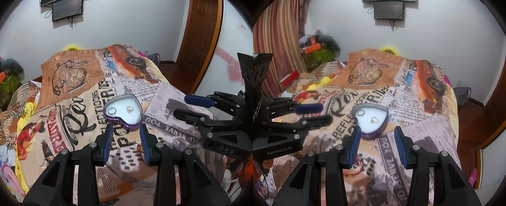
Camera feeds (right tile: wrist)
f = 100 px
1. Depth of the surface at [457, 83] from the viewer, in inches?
It's about 45.4 in away.
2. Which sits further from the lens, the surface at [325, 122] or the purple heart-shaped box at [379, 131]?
I'd go with the purple heart-shaped box at [379, 131].
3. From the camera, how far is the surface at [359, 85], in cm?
Depth: 55.2 cm.
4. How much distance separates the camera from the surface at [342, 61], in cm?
165.2 cm from the camera.
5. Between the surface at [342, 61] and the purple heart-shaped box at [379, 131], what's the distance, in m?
It's about 1.800 m.
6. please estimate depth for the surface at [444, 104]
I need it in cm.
About 45.7 cm.
